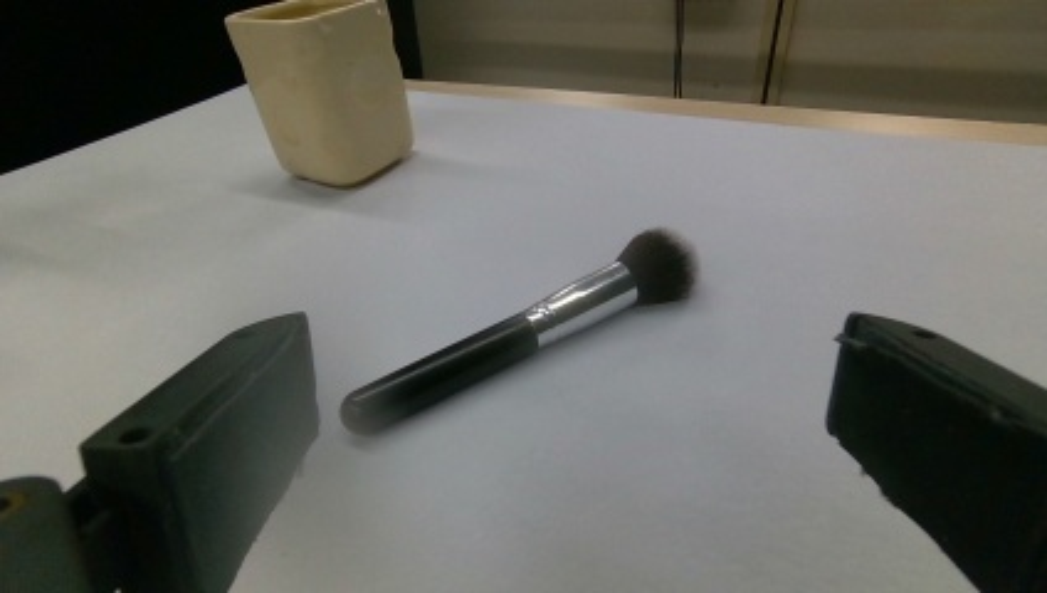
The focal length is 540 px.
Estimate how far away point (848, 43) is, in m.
1.25
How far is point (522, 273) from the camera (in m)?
0.27
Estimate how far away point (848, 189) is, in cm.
30.6
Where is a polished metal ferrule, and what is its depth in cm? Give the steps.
Location: (598, 295)
Edges: (571, 284), (592, 326)
Span in the image = √((592 − 571)² + (326 − 284)²) = 47 px
Physical span ≈ 2.0 cm
Distance = focal length × physical span / span in the image = 540 × 2.0 / 47 = 23.0 cm
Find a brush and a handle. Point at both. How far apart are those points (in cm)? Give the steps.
Brush: at (648, 277), depth ≈ 23.4 cm
Handle: at (433, 376), depth ≈ 20.3 cm
Difference in the image plane ≈ 9.6 cm
Depth difference = 23.4 − 20.3 = 3.1 cm
Total distance = √(difference in the image plane² + depth difference²) = √(9.6² + 3.1²) = 10.1 cm
